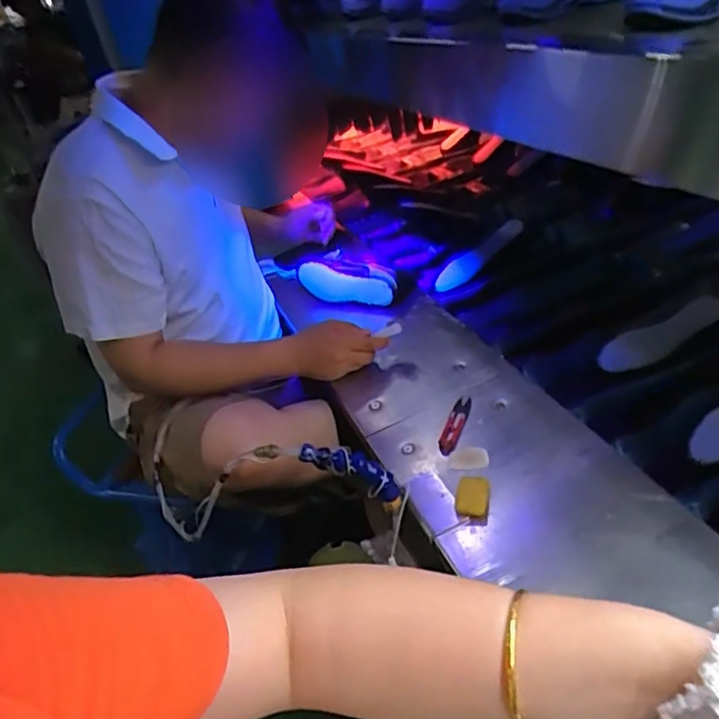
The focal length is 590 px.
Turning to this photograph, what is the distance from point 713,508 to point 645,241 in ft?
2.166

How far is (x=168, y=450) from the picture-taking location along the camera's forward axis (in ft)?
2.936

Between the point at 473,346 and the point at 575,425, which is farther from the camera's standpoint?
the point at 473,346

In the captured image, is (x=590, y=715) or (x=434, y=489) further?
(x=434, y=489)

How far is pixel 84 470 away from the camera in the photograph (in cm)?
117.4

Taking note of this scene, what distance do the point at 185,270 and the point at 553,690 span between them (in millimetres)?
820

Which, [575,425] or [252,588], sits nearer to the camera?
[252,588]

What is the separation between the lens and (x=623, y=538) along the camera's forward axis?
23.83 inches

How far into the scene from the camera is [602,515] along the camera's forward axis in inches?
24.76

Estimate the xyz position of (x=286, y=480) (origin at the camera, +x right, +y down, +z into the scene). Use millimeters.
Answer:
(-103, 172, 841)

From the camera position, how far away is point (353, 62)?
1.010m

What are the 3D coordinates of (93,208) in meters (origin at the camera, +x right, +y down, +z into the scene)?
(-0.384, -0.218, 0.857)

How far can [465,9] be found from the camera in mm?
888

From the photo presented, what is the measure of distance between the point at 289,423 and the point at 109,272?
0.345 meters

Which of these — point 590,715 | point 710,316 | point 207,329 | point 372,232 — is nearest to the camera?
point 590,715

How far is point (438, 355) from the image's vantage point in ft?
3.000

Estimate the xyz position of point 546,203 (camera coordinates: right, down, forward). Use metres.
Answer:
(0.434, -0.362, 1.376)

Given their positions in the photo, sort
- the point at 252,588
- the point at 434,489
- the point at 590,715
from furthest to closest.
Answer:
the point at 434,489
the point at 252,588
the point at 590,715

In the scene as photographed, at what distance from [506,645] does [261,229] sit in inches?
43.56

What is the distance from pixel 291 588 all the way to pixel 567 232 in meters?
1.122

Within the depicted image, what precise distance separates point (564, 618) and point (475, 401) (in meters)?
0.544

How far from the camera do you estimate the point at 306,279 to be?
115.2 cm

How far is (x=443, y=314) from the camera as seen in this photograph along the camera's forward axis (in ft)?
3.304
